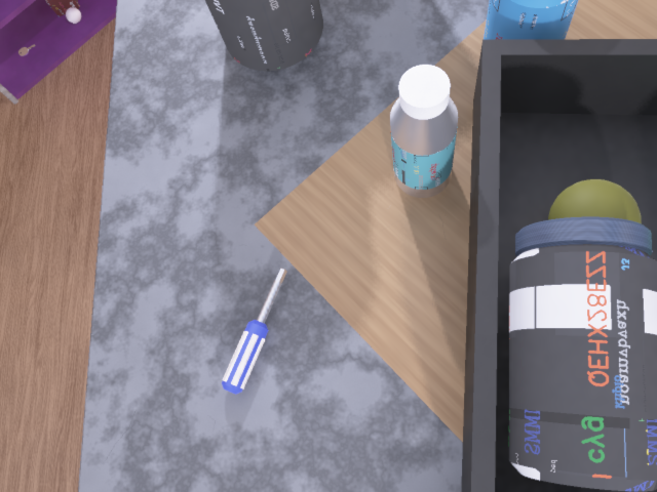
[request] When you look at this picture and think about how far things are from the camera, which would you say is nearer, the jar @ (584, 354) or the bottle @ (423, 131)? Answer in JSON.
[reply] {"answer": "jar"}
[request] When you look at this picture and think about how far things are from the camera, which would you say is nearer, the spot at (32, 417) or the screwdriver @ (250, 343)? Answer in JSON.
[reply] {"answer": "screwdriver @ (250, 343)"}
[request] When you look at this picture and think about how far things are from the camera, which would you say is nearer, the spot at (146, 398) or the spot at (479, 24)? Answer in JSON.
[reply] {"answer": "spot at (146, 398)"}
[request] When you look at this picture and think about how far things are from the camera, which would you say is nearer, the spot at (602, 202) or the spot at (645, 458)? Answer in JSON.
[reply] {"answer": "spot at (645, 458)"}
[request] When you look at this picture and think about how far things are from the camera, which would you say is nearer, the spot at (252, 57) or the spot at (579, 229)? Answer in JSON.
[reply] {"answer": "spot at (579, 229)"}
[request] Give the 3D distance separating the spot at (252, 57) and the spot at (146, 398). I need it in cm. Round it. Answer in JSON.
[reply] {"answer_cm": 28}
